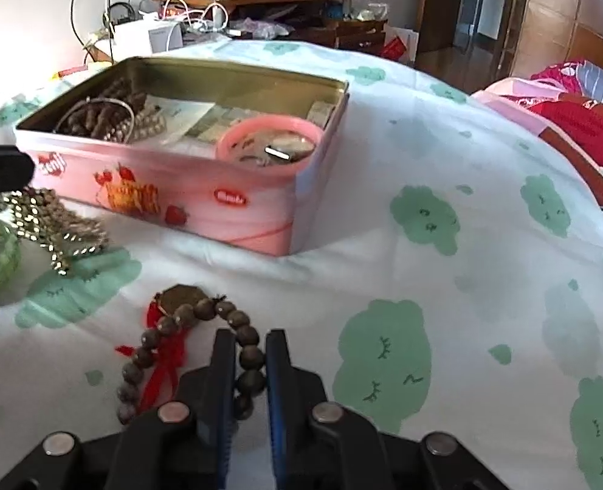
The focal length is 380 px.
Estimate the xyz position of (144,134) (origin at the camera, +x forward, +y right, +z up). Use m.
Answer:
(0.259, -0.118, 0.086)

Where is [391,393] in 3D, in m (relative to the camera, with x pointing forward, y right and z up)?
(0.140, 0.038, -0.059)

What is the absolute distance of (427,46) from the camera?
9.528 feet

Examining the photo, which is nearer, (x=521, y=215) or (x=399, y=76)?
(x=521, y=215)

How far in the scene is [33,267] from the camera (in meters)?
0.16

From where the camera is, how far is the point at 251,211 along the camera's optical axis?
173mm

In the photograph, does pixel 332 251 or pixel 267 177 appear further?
pixel 332 251

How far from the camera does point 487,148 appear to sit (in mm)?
297

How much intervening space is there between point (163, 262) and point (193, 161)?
0.175 feet

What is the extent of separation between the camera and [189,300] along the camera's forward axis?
0.524 ft

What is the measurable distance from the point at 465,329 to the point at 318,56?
0.37m

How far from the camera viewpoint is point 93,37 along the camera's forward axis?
114.0 cm

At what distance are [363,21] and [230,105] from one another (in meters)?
1.71

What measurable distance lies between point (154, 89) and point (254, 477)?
32.1cm

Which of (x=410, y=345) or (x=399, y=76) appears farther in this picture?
(x=399, y=76)

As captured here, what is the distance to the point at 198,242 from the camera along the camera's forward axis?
18.8 cm

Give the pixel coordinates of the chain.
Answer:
(52, 220)

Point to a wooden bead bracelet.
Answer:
(190, 311)

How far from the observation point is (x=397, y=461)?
2.58 inches
